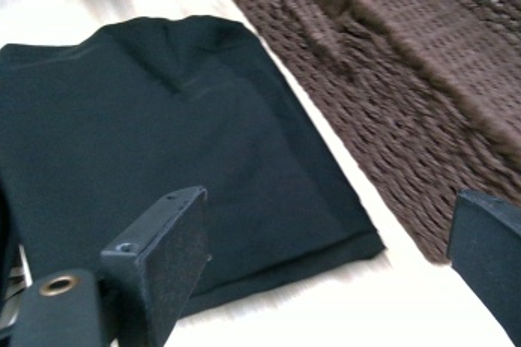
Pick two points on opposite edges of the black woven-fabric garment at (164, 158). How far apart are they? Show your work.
Real size ≈ 21.0 cm
Edges: (11, 206), (305, 115)
Apparent size = √((305 − 11)² + (206 − 115)²) = 308 px
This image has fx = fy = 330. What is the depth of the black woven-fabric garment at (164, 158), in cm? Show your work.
Depth = focal length × real size ÷ apparent size = 330 × 21.0 ÷ 308 = 22.5 cm
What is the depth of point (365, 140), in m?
0.24
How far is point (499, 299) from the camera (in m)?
0.08
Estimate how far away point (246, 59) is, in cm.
30.2
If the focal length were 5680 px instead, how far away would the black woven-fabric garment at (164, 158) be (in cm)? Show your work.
Depth = focal length × real size ÷ apparent size = 5680 × 21.0 ÷ 308 = 387.3 cm
